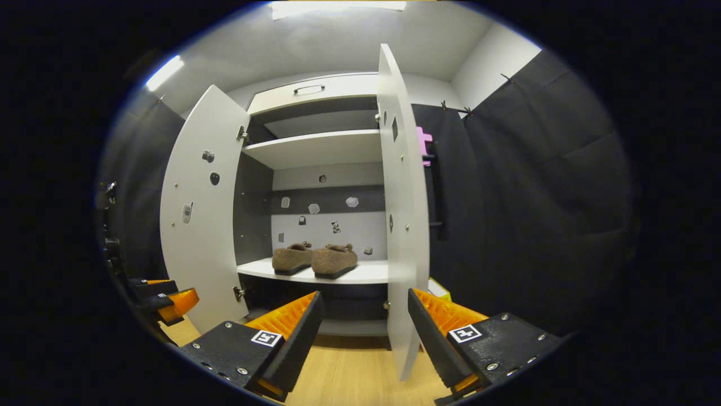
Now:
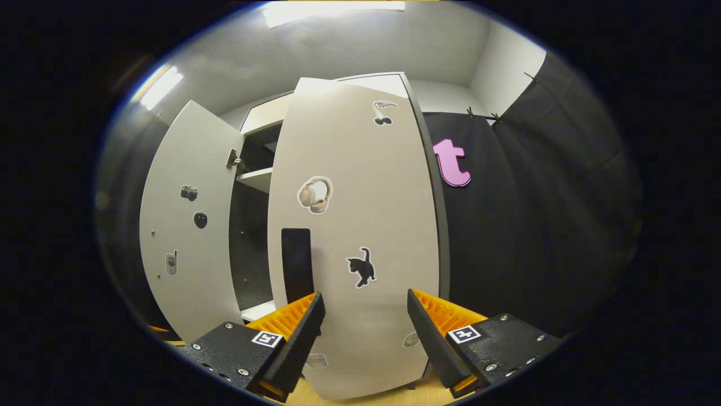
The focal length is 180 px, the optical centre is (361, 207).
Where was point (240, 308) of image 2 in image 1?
[237, 263]
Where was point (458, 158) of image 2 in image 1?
[427, 143]
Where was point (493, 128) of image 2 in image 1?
[464, 121]
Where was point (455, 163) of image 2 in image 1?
[423, 147]
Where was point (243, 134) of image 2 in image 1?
[249, 114]
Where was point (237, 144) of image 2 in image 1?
[245, 122]
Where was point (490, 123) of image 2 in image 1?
[461, 115]
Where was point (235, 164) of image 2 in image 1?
[243, 138]
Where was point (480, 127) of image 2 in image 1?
[451, 119]
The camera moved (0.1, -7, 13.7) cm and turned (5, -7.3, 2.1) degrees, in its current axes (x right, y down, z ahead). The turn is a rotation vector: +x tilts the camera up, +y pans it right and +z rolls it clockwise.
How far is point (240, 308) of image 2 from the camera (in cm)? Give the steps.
Match in image 1: (237, 263)
Lens distortion: too large to triangulate
Estimated depth: about 32.9 cm
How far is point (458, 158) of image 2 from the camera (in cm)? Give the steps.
Match in image 1: (427, 143)
Lens distortion: too large to triangulate
Estimated depth: about 67.7 cm
